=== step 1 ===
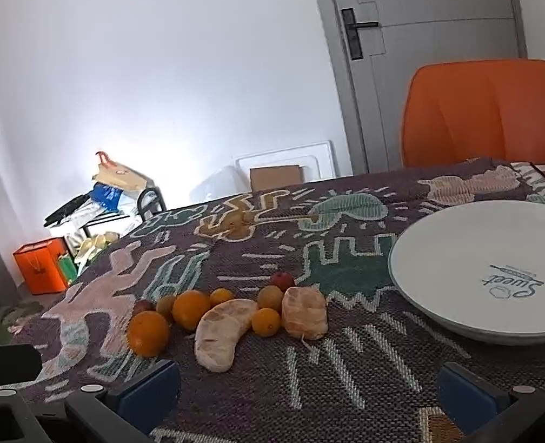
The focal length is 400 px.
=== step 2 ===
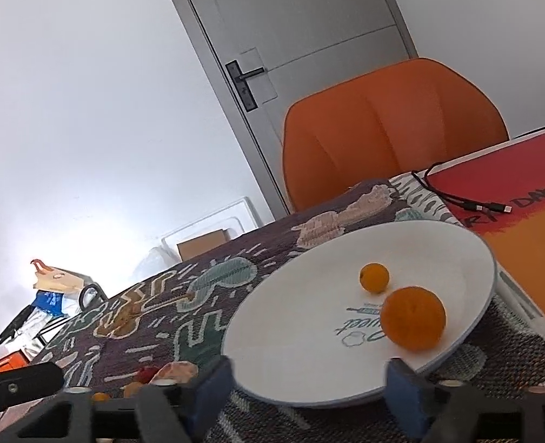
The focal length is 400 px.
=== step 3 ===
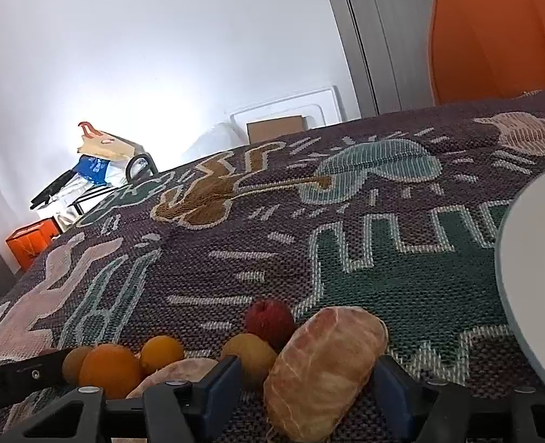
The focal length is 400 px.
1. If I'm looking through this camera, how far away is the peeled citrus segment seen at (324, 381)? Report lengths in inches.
6.0
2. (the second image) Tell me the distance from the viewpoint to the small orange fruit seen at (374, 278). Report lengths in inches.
12.5
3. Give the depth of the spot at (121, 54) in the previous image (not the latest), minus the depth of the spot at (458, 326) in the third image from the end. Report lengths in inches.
56.4
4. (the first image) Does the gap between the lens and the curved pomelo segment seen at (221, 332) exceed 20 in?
No.
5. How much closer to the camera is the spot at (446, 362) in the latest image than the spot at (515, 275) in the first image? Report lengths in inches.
6.2
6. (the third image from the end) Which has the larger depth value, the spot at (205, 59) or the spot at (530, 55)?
spot at (205, 59)
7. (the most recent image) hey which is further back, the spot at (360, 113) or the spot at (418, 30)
spot at (360, 113)
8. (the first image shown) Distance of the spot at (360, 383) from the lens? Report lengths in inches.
10.1
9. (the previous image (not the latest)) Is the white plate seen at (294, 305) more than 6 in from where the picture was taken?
Yes.
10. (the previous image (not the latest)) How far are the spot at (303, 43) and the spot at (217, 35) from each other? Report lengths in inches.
14.8
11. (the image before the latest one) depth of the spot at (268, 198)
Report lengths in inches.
73.5
